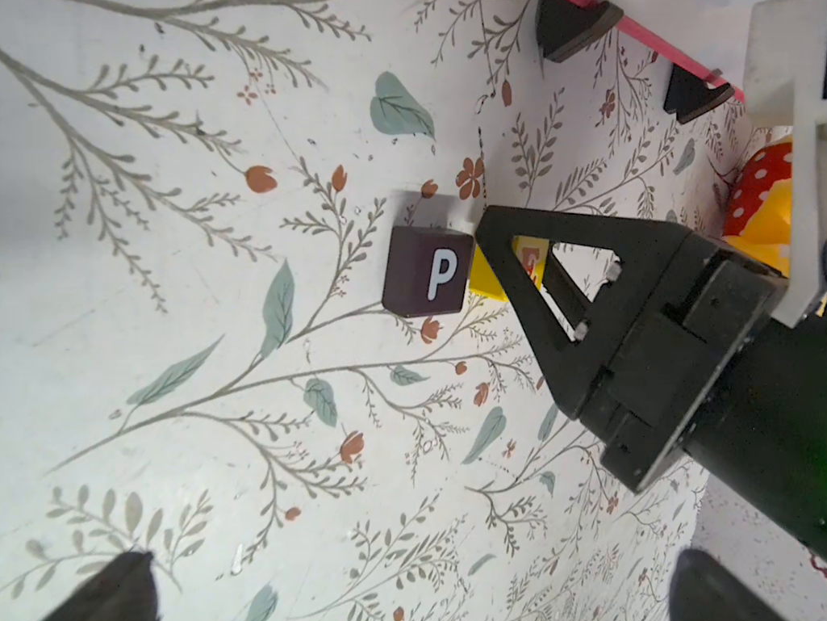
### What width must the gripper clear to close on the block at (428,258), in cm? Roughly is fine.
Somewhere near 3 cm.

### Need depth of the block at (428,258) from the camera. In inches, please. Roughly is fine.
It's 8 in away.

